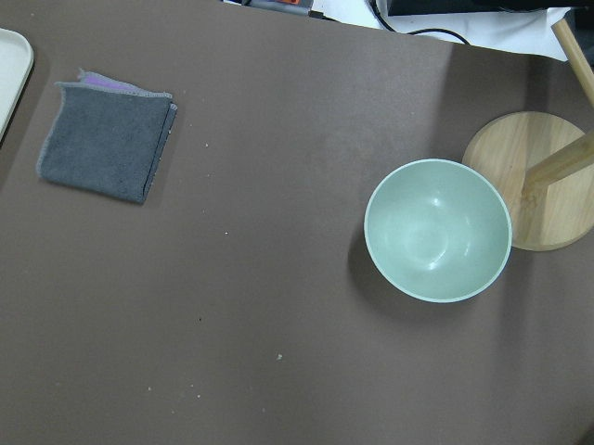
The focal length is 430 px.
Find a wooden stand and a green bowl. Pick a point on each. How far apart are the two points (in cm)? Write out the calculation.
Wooden stand: at (533, 155), depth ≈ 44.9 cm
Green bowl: at (438, 222), depth ≈ 43.5 cm
Difference across the image ≈ 12.6 cm
Depth difference = 44.9 - 43.5 = 1.4 cm
Total distance = sqrt(difference across the image^2 + depth difference^2) = sqrt(12.6^2 + 1.4^2) = 12.7 cm
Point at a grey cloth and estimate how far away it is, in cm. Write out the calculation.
Location: (104, 144)
Edge pixels: (54, 122), (161, 150)
Span in pixels = sqrt((161 - 54)^2 + (150 - 122)^2) = 111 px
Physical span ≈ 12.5 cm
Depth = focal length * physical span / span in pixels = 430 * 12.5 / 111 = 48.4 cm
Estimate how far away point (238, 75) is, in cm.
49.0
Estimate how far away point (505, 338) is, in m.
0.425
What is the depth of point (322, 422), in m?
0.415
